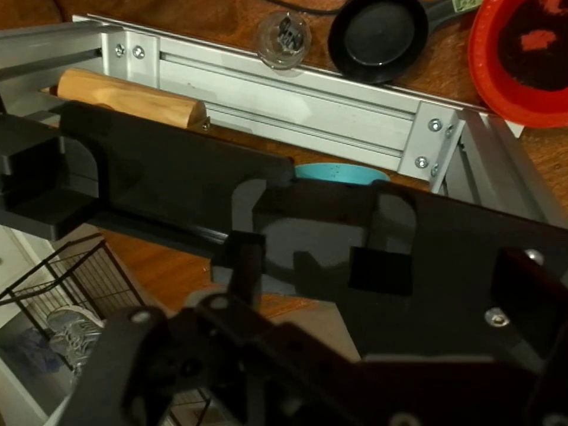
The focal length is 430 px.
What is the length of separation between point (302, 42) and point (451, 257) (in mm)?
267

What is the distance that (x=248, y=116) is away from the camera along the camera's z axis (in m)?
0.467

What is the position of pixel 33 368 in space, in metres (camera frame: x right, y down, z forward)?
(-0.980, 0.609, 1.723)

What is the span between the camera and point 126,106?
1.135ft

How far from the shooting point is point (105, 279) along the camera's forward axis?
1.640m

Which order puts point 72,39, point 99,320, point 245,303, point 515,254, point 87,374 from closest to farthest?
1. point 87,374
2. point 245,303
3. point 515,254
4. point 72,39
5. point 99,320

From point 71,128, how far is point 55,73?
0.158 metres

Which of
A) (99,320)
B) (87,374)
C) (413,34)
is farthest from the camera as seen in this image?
(99,320)

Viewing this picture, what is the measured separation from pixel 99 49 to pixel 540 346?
0.444 m

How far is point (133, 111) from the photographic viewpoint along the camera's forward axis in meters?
0.345

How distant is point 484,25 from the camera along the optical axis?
0.369m

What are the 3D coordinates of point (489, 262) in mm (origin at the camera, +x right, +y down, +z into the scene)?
(109, 27, 229)

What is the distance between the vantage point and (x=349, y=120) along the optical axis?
438mm

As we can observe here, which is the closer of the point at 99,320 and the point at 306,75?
the point at 306,75

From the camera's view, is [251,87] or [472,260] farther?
[251,87]

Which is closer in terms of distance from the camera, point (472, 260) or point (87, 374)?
point (87, 374)

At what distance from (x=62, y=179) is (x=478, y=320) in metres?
0.255

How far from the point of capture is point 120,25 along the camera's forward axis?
458mm

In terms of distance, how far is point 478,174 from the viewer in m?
0.289

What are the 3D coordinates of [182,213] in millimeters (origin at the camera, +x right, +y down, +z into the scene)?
(-60, 0, 260)

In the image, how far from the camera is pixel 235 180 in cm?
24.1

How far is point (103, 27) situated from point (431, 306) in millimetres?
402

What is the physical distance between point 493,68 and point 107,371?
0.412m
